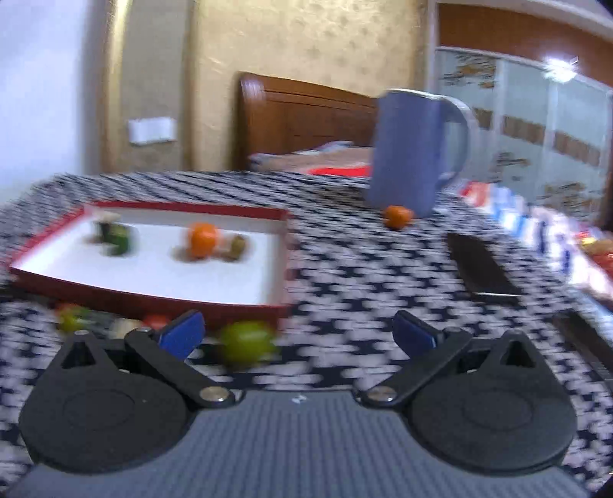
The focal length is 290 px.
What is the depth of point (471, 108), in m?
2.652
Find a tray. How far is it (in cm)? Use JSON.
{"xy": [60, 263], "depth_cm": 26.3}
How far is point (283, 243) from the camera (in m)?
0.337
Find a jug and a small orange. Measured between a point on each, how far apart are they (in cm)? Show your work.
Jug: at (409, 154), depth ≈ 45.8 cm
Small orange: at (399, 217), depth ≈ 42.2 cm
Offset in the image plane ≈ 12.1 cm
Depth offset = 45.8 - 42.2 = 3.6 cm
Straight-line distance = sqrt(offset in the image plane^2 + depth offset^2) = sqrt(12.1^2 + 3.6^2) = 12.6 cm
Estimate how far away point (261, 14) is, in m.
1.097
